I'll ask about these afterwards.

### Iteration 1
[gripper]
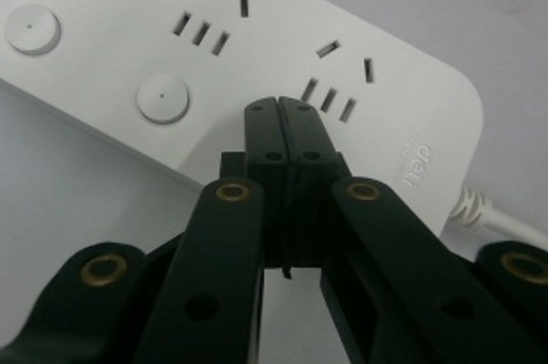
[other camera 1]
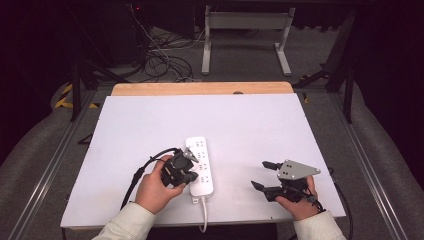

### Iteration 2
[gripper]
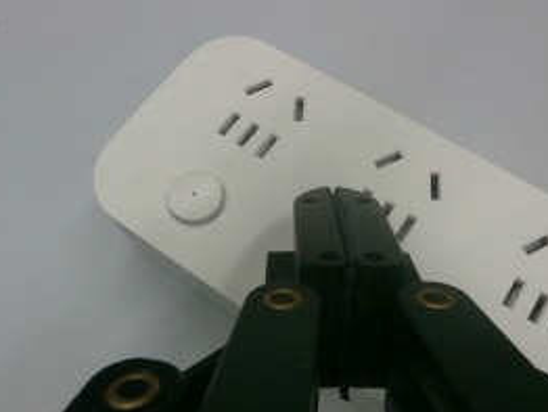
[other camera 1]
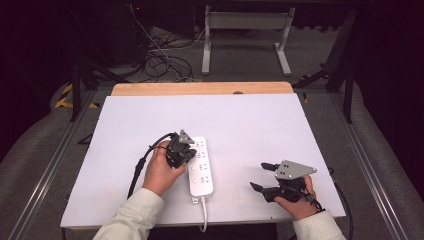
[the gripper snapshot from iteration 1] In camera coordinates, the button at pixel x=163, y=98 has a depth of 10.8 centimeters.
